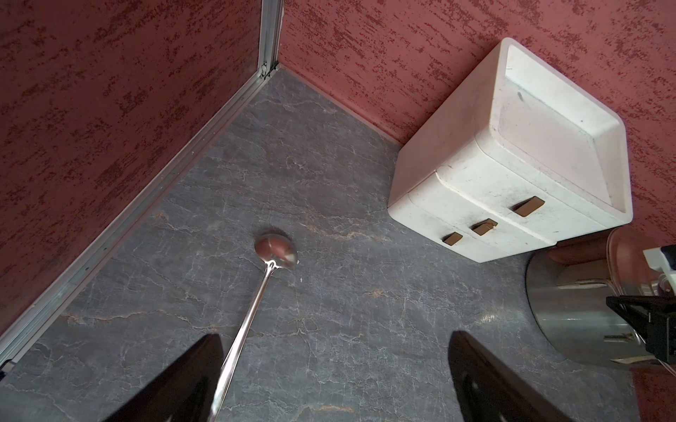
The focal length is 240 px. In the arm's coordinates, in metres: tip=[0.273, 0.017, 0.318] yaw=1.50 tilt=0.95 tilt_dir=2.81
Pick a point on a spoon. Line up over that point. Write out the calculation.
Spoon: at (275, 249)
Where the gripper would land: (265, 332)
Offset right in the picture ≈ -0.001 m
Offset up in the picture ≈ 0.110 m
Picture right, in the arm's axes = (cos(yaw), sin(yaw)) = (cos(1.50), sin(1.50)) = (0.071, 0.997)
Picture up, in the arm's axes = (-sin(yaw), cos(yaw)) = (-0.997, 0.071)
Move = offset right · picture right + offset up · picture up = -0.001 · (0.071, 0.997) + 0.110 · (-0.997, 0.071) = (-0.110, 0.007) m
Goal = tip + move = (0.273, 0.017) + (-0.110, 0.007) = (0.163, 0.024) m
Length of the move = √((-0.110)² + 0.007²) = 0.110 m
Lined up to begin with (within 0.02 m)? 0.110 ≥ 0.02, so no
